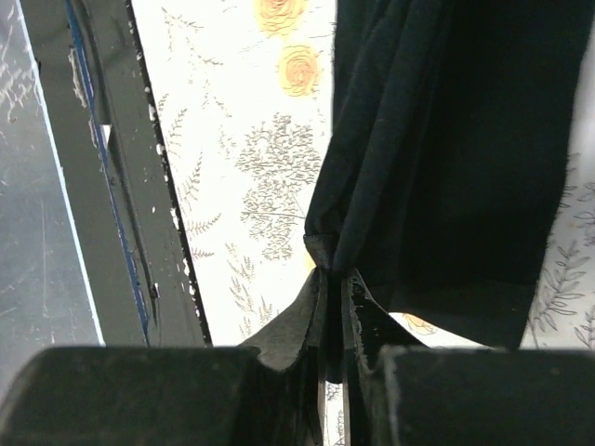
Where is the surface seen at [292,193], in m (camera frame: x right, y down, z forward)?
(-0.002, -0.017, 0.231)

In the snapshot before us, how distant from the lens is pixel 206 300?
0.925ft

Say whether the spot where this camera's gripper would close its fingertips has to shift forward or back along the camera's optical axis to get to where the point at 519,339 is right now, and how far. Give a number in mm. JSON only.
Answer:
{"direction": "forward", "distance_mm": 22}

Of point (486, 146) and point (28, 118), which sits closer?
point (486, 146)

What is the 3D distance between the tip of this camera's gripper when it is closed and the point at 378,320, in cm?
5.6

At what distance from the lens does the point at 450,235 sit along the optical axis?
0.180 meters

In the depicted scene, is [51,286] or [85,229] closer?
[85,229]

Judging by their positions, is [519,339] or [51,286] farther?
[51,286]

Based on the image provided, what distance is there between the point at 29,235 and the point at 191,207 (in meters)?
0.216

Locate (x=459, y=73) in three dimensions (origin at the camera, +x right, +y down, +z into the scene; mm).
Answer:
(70, -64, 167)

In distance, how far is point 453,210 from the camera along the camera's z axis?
177mm

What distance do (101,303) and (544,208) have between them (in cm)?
33.2

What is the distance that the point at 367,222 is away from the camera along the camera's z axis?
5.62 inches

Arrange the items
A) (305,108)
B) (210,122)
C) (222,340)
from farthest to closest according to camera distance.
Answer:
(222,340), (210,122), (305,108)

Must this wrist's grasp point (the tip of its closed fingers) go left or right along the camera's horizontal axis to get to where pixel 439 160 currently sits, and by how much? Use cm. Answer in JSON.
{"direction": "right", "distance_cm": 5.0}

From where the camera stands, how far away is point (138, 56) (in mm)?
287

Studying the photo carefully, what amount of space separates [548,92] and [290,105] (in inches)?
5.01

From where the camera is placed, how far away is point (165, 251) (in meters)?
0.297

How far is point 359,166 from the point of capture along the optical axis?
5.64 inches

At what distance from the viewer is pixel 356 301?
10.6 cm

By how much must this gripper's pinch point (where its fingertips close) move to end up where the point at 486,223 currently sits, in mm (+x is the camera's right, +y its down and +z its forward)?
(69, -20, 22)

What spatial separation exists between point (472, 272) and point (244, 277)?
0.140 metres

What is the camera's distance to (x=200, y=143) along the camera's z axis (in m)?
0.265

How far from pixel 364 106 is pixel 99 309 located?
304mm

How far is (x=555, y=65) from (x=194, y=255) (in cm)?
23.3

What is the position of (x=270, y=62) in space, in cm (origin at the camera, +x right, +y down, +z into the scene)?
(-1.5, -9.0, 22.8)

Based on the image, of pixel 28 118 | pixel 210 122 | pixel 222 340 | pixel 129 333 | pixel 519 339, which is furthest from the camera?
pixel 28 118
